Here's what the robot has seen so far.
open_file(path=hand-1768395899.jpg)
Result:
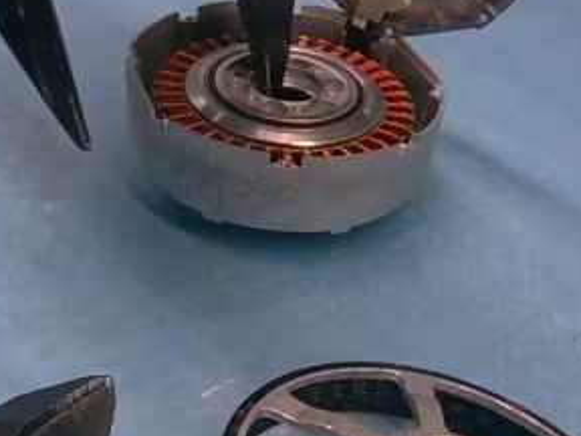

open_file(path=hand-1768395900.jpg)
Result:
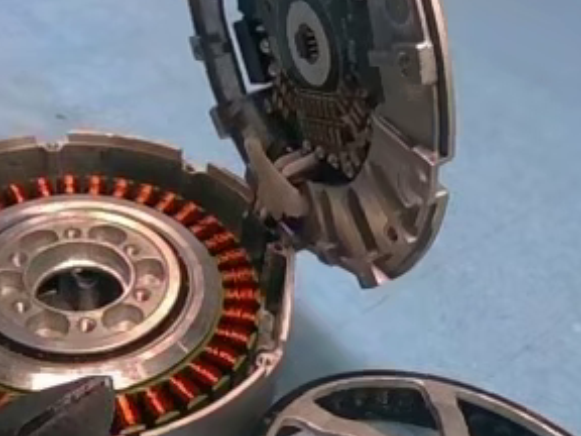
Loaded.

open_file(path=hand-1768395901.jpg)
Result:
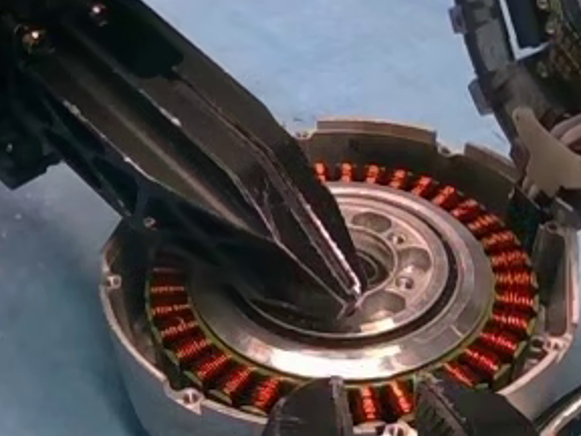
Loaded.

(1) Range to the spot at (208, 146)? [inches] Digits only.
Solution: 5.7
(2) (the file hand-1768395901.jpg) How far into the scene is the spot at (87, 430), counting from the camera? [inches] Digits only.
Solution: 6.8
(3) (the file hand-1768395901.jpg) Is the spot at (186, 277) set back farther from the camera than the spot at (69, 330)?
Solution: no
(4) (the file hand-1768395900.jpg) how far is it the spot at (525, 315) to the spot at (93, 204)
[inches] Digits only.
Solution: 5.2
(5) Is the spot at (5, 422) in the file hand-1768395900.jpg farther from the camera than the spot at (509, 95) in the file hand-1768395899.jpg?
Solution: no
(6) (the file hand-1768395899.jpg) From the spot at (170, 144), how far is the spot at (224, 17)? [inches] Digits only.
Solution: 2.6
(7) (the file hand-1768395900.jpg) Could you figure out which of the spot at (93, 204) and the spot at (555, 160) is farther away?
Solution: spot at (555, 160)
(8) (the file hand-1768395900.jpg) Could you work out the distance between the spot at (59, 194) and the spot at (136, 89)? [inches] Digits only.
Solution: 4.0
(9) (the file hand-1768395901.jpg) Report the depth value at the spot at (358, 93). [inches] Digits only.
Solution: 10.9
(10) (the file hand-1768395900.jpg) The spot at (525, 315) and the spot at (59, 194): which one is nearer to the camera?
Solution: spot at (59, 194)
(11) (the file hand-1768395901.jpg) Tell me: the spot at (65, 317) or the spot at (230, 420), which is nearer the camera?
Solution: spot at (230, 420)
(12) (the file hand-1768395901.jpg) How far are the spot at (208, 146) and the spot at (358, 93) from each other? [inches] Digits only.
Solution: 5.6
